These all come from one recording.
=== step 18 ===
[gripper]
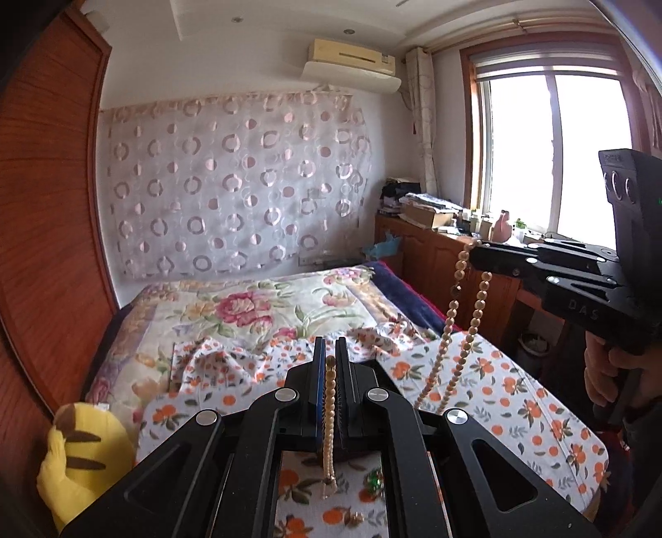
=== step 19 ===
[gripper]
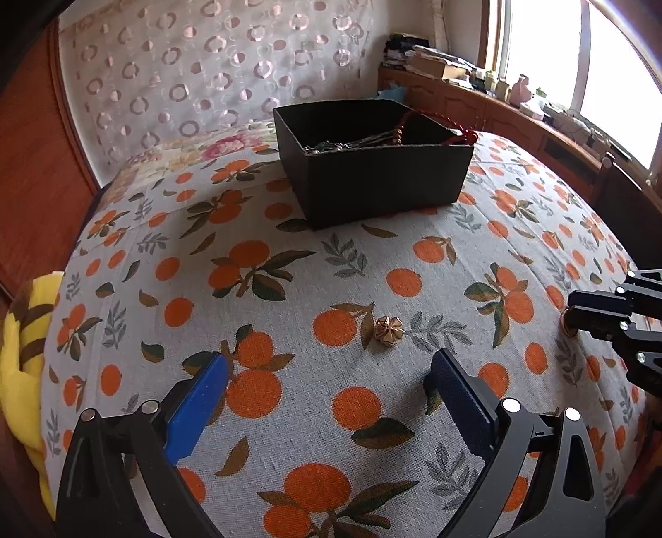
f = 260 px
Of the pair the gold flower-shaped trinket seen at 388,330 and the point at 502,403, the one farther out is the gold flower-shaped trinket seen at 388,330.
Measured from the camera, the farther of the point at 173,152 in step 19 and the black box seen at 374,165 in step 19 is the point at 173,152 in step 19.
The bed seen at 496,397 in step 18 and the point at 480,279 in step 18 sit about 124 centimetres from each other.
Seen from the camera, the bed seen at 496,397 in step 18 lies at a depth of 34 centimetres.
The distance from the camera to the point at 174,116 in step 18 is 139 centimetres.
